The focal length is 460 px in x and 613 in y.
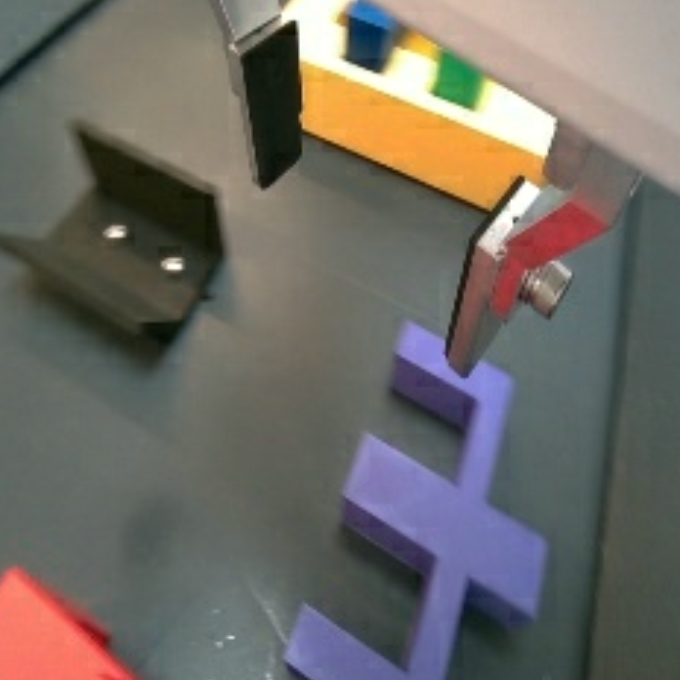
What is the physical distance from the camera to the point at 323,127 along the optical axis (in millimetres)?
383

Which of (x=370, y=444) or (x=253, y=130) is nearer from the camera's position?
(x=253, y=130)

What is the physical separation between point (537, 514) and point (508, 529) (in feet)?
0.149

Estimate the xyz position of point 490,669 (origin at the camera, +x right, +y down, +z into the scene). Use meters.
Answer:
(0.076, 0.125, 0.230)

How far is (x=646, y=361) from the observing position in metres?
0.288

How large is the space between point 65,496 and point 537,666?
0.264 meters

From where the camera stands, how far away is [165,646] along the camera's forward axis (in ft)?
0.746

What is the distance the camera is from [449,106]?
1.099ft

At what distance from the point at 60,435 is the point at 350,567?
18.2 centimetres

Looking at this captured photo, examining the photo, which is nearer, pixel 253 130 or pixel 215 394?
pixel 253 130

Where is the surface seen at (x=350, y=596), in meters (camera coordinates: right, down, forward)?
(0.005, 0.102, 0.241)

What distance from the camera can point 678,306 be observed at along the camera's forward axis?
0.961ft

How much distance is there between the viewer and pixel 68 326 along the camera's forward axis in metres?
0.304

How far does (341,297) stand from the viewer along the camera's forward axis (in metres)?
0.324

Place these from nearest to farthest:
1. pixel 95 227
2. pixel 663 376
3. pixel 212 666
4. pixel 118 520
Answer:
pixel 212 666 → pixel 118 520 → pixel 663 376 → pixel 95 227

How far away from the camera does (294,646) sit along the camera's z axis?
0.663 ft

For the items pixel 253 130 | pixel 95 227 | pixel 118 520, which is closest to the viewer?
pixel 253 130

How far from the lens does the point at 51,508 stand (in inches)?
9.98

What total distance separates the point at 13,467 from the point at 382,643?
22.2 centimetres

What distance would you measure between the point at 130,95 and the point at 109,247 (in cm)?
14.7

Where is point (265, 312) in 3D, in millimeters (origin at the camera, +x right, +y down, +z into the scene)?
(-52, -14, 316)

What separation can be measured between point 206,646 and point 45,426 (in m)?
0.143

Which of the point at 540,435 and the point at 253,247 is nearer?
the point at 540,435
